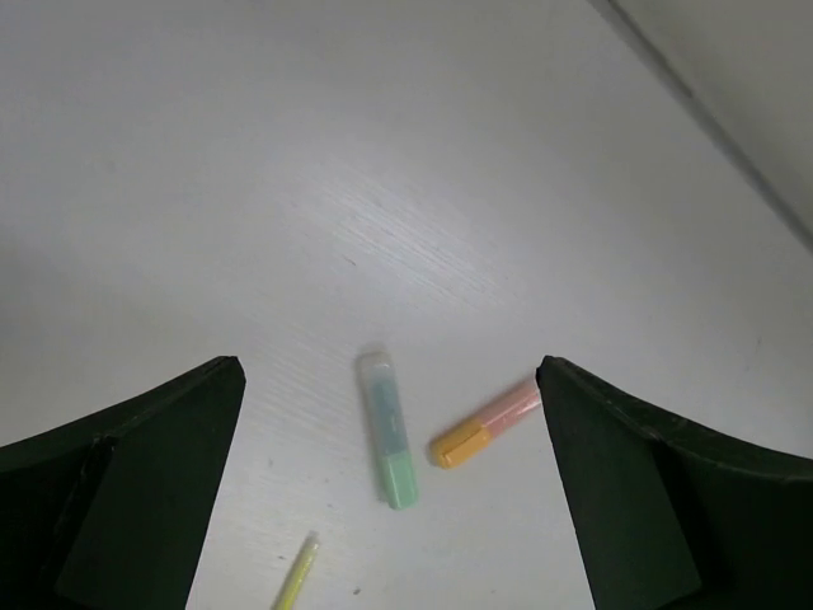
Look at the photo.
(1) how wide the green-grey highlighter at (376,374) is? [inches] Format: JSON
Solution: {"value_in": 0.9}
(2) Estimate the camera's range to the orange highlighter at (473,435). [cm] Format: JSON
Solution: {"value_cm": 38.2}
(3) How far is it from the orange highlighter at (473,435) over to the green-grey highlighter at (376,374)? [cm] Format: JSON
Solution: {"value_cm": 9.2}
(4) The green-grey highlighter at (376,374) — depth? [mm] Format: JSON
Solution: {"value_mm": 355}
